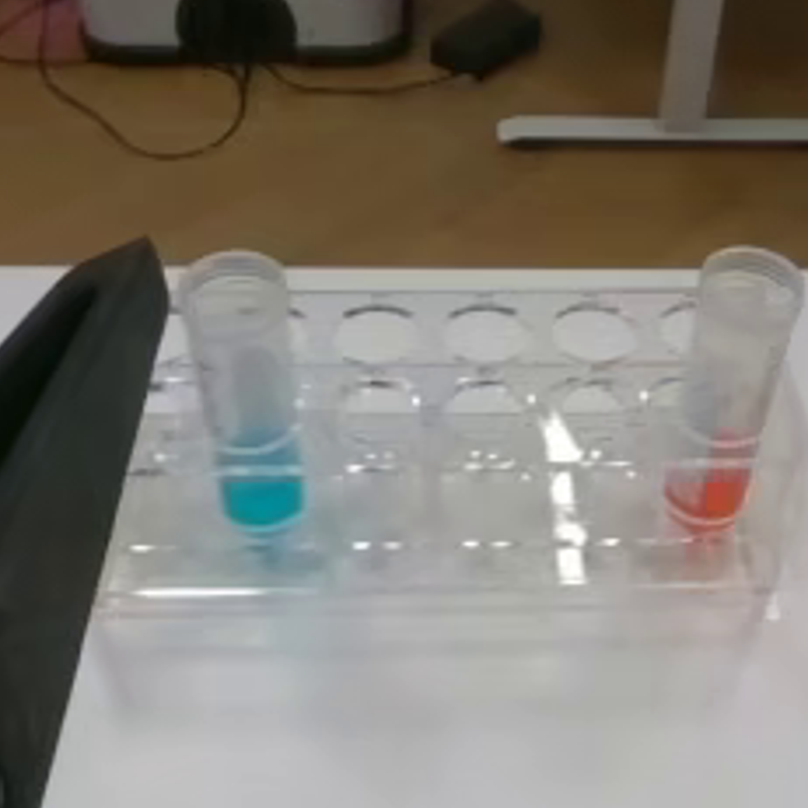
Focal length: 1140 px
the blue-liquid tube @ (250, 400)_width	2.6 cm.
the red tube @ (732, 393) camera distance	33.8 cm.
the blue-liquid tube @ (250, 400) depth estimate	33.2 cm.
